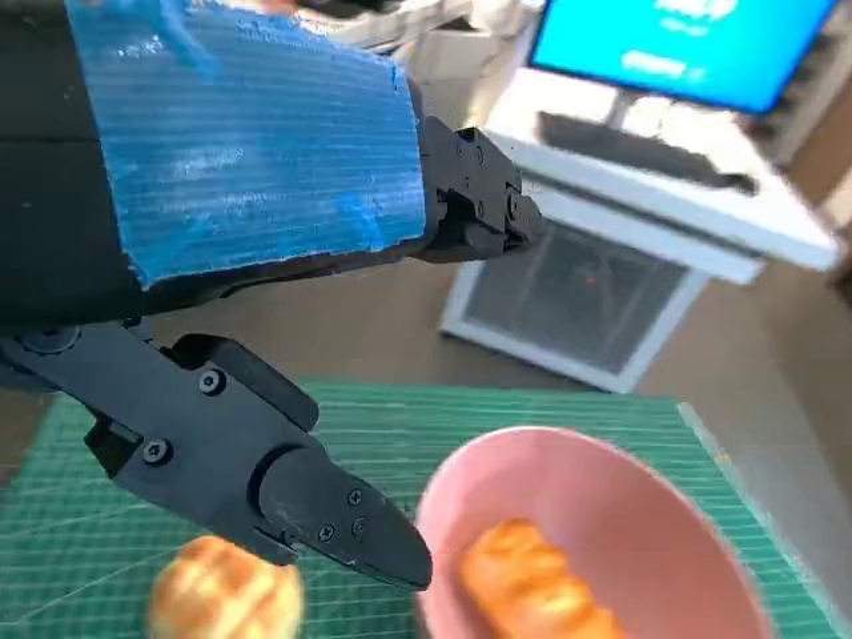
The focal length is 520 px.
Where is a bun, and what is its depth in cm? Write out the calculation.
Pixel: (224, 594)
Edge pixels: (153, 587), (301, 587)
Size in the image = 301 - 153 = 148 px
Real size: about 7.5 cm
Depth = focal length * real size / size in the image = 520 * 7.5 / 148 = 26.4 cm
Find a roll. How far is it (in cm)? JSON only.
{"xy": [539, 591], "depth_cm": 30.4}
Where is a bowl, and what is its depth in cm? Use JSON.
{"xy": [666, 534], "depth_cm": 33.6}
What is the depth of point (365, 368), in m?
1.482
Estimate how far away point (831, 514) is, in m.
1.523
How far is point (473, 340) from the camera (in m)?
1.662
